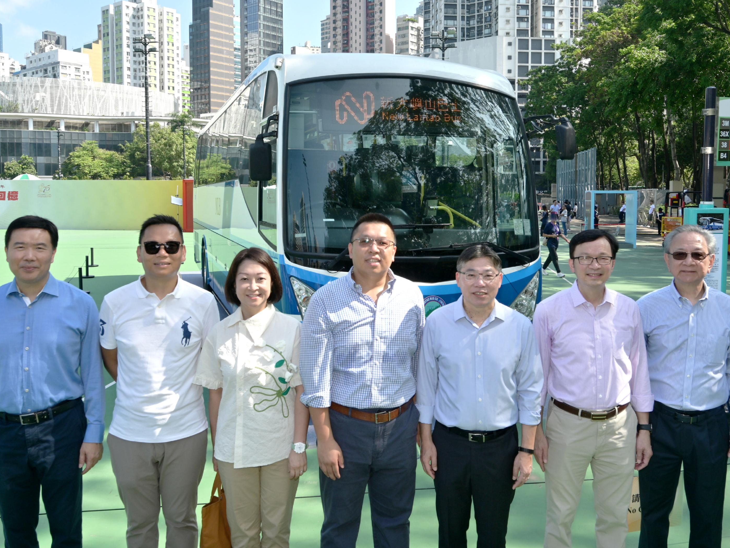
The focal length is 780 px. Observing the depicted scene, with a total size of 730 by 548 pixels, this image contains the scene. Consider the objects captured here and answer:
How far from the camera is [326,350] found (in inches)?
133

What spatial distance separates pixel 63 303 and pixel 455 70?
5050mm

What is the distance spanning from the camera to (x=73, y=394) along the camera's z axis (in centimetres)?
350

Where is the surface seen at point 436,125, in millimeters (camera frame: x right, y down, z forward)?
(657, -1368, 7169)

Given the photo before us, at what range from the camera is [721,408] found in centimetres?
350

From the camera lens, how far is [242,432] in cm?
339

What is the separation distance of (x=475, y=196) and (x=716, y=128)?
4.05 metres

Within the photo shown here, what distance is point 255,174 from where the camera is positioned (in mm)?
6827

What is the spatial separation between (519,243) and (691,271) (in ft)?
12.2

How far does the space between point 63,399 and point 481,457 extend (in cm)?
182

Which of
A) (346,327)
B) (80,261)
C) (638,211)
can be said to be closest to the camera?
(346,327)

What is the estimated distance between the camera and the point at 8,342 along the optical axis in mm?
3419

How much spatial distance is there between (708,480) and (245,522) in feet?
6.89

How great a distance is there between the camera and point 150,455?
11.4ft

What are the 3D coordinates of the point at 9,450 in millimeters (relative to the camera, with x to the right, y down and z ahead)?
(-1494, 746, 3417)

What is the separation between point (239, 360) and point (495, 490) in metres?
1.25

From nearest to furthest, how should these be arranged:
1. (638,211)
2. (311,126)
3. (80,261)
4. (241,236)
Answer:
(311,126) → (241,236) → (80,261) → (638,211)

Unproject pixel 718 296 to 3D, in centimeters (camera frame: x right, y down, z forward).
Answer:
(163, 10, 348)

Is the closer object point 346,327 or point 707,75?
point 346,327

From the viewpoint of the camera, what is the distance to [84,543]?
4.58 m

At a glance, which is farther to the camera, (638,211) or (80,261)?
(638,211)

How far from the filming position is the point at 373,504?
3552mm

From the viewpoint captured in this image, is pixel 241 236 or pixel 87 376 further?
pixel 241 236
